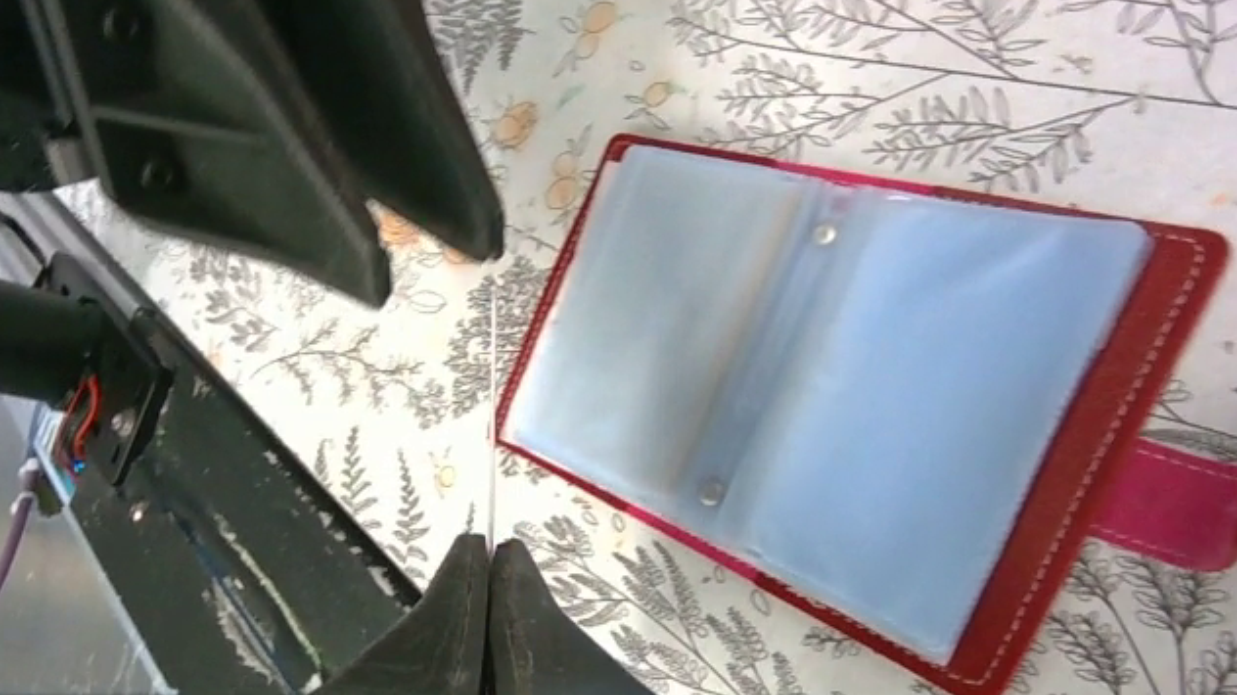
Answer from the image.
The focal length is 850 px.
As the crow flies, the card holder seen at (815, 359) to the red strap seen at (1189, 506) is 79 mm.
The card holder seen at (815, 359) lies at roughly 207 mm from the camera.
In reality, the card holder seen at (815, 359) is 101 mm wide.
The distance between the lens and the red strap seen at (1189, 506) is 158 mm.
